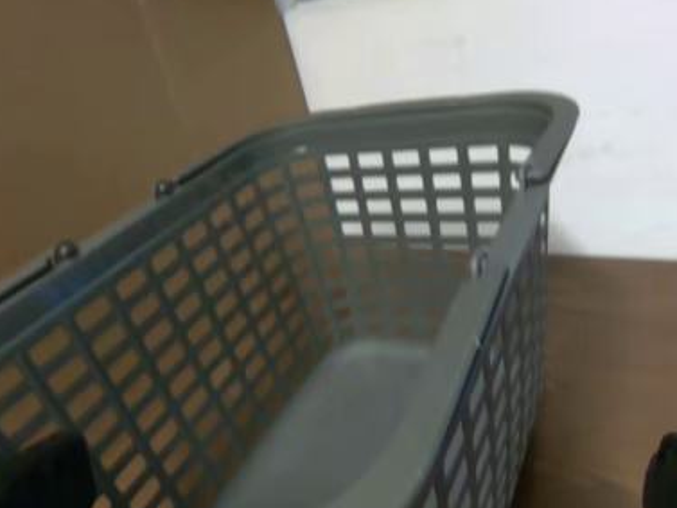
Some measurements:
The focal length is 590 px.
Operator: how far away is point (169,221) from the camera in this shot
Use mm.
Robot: 442 mm
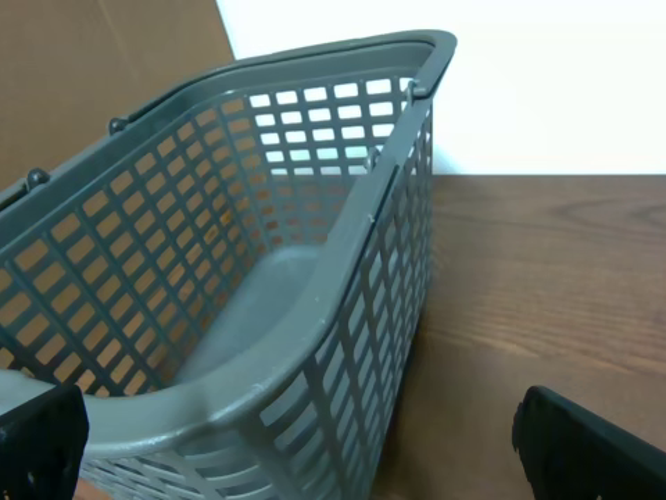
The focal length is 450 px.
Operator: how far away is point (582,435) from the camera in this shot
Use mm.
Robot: 77 mm
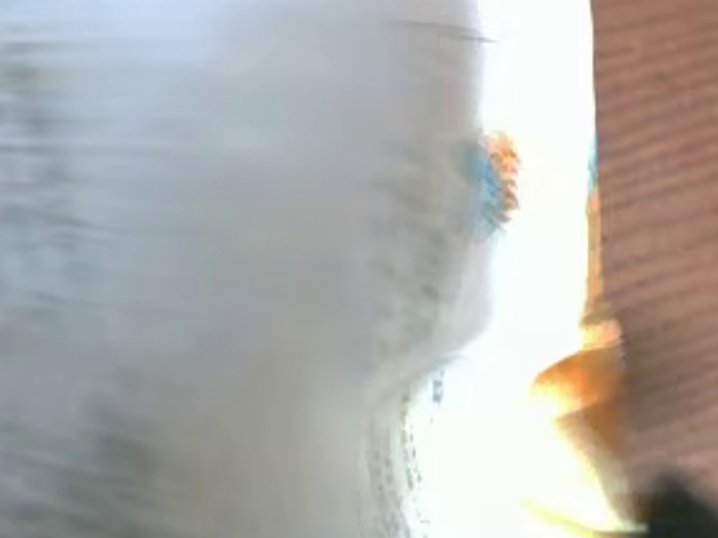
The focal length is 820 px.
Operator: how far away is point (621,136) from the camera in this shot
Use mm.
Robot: 155 mm
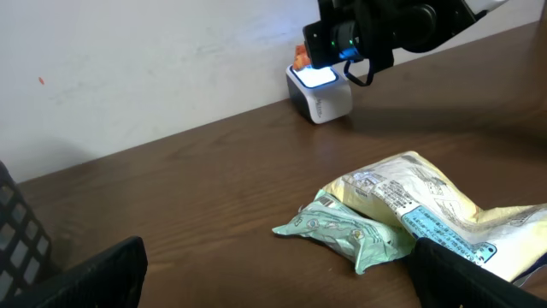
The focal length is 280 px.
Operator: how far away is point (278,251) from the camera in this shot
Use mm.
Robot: 290 mm
